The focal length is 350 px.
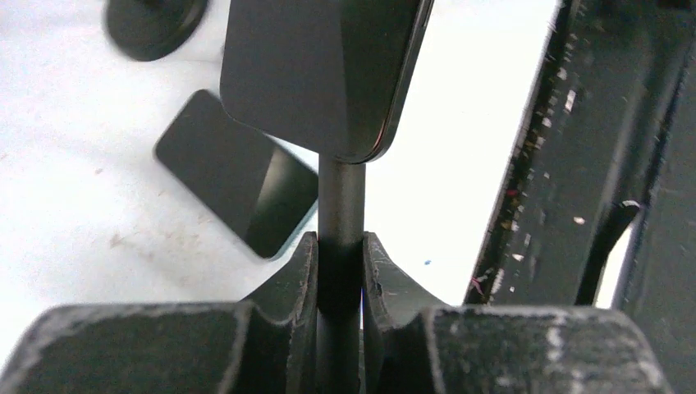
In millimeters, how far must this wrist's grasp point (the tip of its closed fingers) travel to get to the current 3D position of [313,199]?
94

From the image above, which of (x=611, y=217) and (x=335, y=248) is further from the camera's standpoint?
(x=611, y=217)

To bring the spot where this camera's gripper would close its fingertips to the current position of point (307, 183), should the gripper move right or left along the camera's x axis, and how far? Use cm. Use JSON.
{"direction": "left", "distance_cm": 2.7}

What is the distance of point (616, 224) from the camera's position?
188 mm

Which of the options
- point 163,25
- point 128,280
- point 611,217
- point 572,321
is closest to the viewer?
point 572,321

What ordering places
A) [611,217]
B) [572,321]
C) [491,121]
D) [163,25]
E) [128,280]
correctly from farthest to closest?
[163,25] > [128,280] > [491,121] > [611,217] > [572,321]

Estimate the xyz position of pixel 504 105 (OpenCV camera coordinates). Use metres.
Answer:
(0.098, -0.059, 0.224)

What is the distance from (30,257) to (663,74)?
1.614 feet

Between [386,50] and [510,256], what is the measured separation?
152mm

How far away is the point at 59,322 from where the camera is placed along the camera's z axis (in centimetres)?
3.3

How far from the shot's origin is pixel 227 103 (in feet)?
0.408

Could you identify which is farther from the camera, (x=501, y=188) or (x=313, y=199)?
(x=313, y=199)

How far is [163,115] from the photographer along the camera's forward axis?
1.003 ft

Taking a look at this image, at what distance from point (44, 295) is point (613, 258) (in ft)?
1.368

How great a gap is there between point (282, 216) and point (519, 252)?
150 mm

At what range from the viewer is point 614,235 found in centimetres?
18.7

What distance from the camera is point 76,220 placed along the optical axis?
0.306 meters

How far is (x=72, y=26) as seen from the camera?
1.235ft

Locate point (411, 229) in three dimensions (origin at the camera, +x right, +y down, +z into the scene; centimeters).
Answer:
(3.8, 2.0, 22.2)

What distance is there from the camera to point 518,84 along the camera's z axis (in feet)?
0.737

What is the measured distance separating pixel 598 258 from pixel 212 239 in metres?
0.247

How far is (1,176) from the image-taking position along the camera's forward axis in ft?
1.148

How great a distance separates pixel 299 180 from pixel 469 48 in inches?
5.82

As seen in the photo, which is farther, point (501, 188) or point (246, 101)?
point (501, 188)

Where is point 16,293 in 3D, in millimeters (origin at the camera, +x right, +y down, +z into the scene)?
(-292, 84, 306)

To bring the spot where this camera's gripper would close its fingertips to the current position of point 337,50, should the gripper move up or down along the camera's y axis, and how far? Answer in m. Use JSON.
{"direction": "up", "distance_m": 0.060}

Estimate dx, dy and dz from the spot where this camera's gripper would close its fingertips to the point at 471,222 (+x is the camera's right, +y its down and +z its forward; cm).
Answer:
(7.5, -0.3, 6.3)
